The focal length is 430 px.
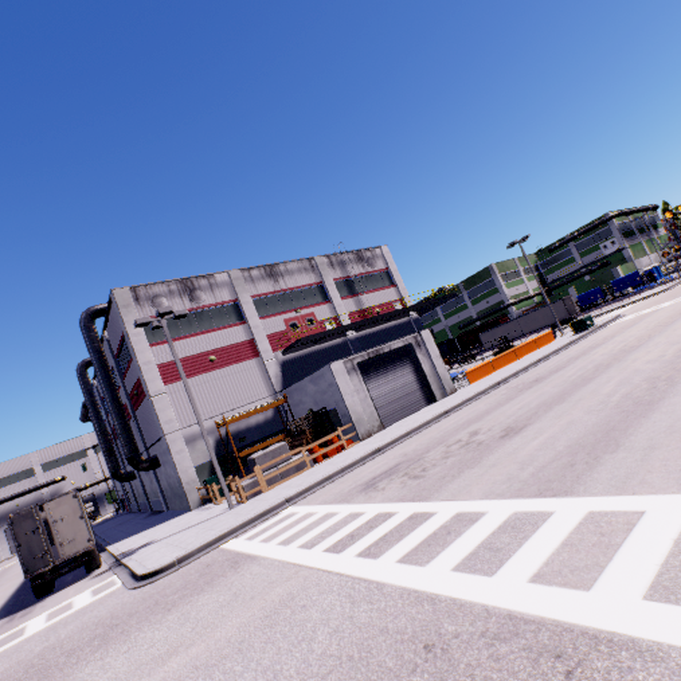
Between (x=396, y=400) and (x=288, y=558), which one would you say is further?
(x=396, y=400)

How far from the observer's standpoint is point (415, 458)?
609 inches

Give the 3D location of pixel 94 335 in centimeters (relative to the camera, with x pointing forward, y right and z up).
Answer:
(3184, -1776, 34)

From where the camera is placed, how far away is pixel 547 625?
4.51 metres

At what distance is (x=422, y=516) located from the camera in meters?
9.36

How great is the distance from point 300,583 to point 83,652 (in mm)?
5830

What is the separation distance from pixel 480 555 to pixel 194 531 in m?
15.5

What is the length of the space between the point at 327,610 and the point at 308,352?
27.7m

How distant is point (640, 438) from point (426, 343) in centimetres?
2151

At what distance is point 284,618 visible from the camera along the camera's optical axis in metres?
7.38

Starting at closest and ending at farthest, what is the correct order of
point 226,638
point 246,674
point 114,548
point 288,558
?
point 246,674 < point 226,638 < point 288,558 < point 114,548

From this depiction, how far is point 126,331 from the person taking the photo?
91.7 feet

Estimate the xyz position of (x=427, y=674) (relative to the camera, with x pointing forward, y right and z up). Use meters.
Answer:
(4.57, 0.94, -3.59)

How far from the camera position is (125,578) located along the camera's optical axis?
16055 mm

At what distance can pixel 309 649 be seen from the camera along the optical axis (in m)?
6.08

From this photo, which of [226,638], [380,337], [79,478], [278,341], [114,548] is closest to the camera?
[226,638]

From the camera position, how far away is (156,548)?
60.1ft

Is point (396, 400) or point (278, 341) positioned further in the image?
point (278, 341)

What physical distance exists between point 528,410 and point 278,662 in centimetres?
1226

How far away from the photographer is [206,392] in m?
29.4

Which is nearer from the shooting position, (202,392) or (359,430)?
(359,430)

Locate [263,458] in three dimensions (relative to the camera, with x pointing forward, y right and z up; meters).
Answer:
(21.80, -3.82, -5.98)

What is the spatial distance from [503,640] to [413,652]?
1102 millimetres
